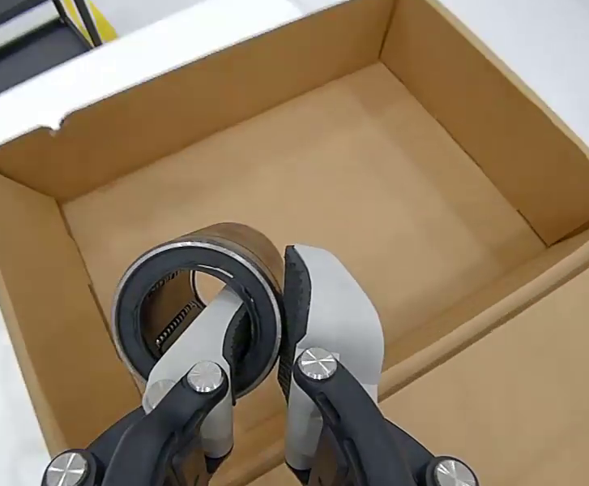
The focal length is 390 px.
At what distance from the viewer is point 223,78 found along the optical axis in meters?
0.267

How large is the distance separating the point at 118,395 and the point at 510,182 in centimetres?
28.6

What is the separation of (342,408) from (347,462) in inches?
0.41

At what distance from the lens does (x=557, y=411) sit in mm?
178

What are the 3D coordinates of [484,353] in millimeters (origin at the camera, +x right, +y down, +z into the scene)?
(85, 51, 176)

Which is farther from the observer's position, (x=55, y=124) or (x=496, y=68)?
(x=55, y=124)

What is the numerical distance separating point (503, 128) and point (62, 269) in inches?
11.70

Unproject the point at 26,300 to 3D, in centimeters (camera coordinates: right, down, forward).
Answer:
(-13.7, 3.0, 18.8)

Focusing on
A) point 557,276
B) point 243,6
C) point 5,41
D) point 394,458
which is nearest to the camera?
point 394,458

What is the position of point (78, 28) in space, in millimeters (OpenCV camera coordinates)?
(-673, -652, 1190)

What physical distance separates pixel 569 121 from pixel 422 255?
1.245m

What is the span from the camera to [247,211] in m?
0.275

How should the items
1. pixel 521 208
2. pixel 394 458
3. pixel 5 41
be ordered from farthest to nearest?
1. pixel 5 41
2. pixel 521 208
3. pixel 394 458

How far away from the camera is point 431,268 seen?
26.2 cm

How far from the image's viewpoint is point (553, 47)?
131.7 centimetres

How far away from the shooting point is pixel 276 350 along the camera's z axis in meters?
0.106

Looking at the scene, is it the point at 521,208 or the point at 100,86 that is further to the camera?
the point at 100,86

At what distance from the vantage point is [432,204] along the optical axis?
0.924ft

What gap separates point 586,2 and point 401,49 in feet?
5.364

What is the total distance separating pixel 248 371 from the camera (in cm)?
10.7

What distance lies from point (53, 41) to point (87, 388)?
1.293m

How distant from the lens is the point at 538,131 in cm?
24.5

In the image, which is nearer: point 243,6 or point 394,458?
point 394,458
